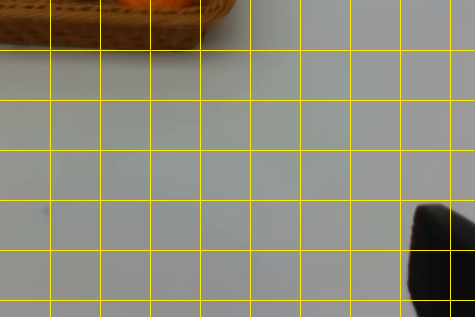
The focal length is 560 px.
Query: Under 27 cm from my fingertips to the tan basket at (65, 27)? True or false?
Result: False.
